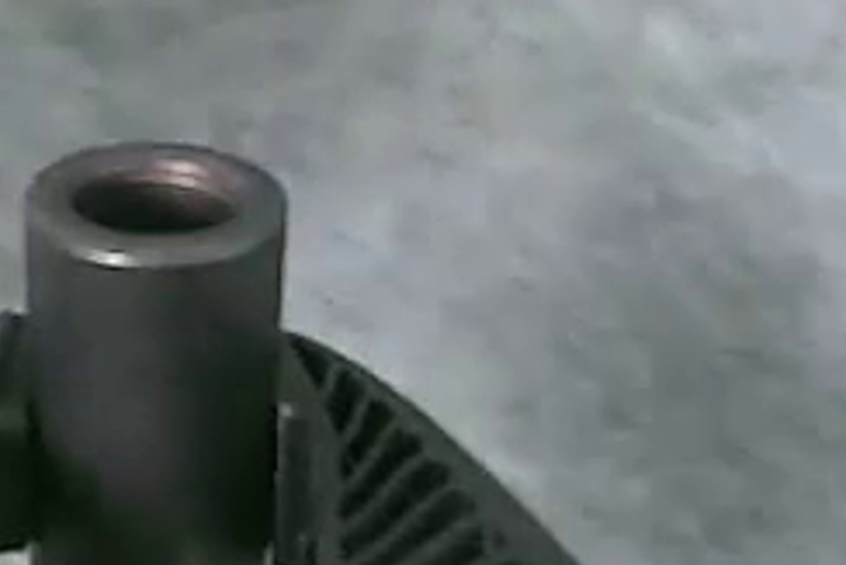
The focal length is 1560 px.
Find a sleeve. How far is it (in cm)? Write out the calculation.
Location: (150, 389)
Endpoints: (26, 407), (275, 407)
Size in pixels = 275 - 26 = 249 px
Physical size: about 1.9 cm
Depth = focal length * physical size / size in pixels = 1560 * 1.9 / 249 = 11.9 cm
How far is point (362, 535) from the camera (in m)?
0.106
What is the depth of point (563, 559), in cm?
9.9
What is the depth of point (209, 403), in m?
0.113
